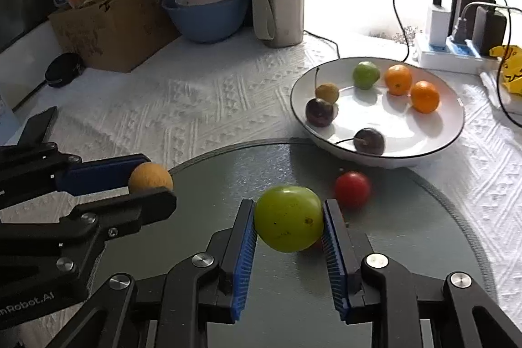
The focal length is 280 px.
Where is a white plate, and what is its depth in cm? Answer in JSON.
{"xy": [414, 134], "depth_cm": 25.6}
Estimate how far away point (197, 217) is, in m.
0.216
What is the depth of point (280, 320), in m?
0.151
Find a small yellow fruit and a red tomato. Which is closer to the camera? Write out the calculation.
Small yellow fruit: pixel (148, 176), depth: about 13.6 cm
Red tomato: pixel (354, 188), depth: about 19.7 cm
Comparison: 13.6 < 19.7
Answer: small yellow fruit
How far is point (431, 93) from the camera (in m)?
0.262
